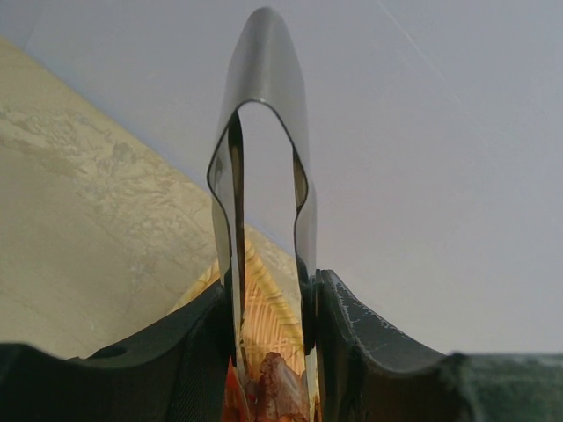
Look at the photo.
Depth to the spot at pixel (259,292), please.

Approx. 32 centimeters

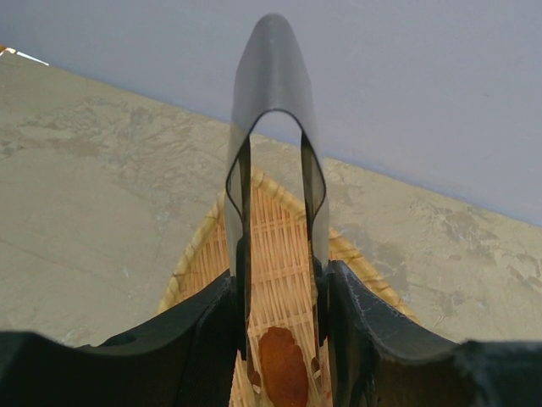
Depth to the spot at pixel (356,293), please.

Approx. 10 centimeters

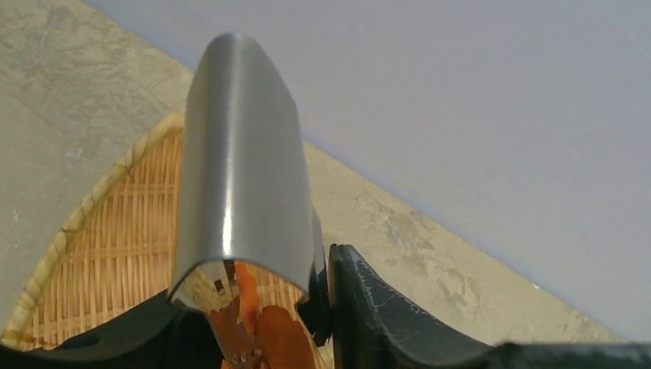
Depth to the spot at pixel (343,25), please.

Approx. 32 centimeters

